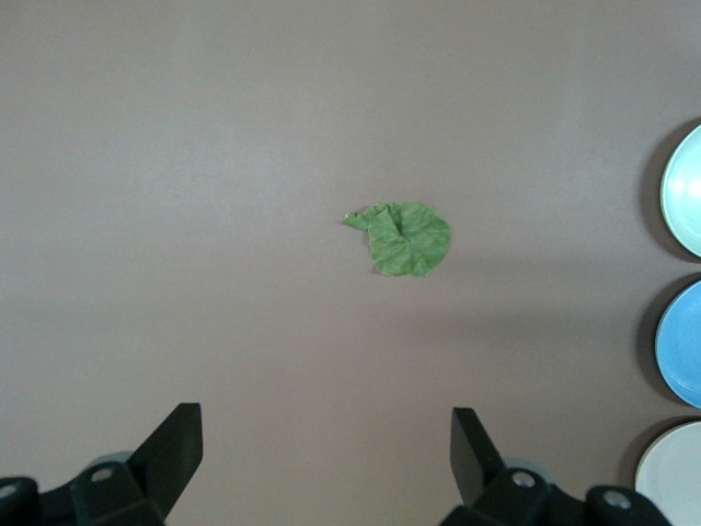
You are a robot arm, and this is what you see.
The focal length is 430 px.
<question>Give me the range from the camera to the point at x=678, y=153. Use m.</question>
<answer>approx. 0.550 metres</answer>
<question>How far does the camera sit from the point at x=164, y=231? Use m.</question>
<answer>approx. 0.600 metres</answer>
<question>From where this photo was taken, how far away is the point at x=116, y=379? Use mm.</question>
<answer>approx. 628 millimetres</answer>
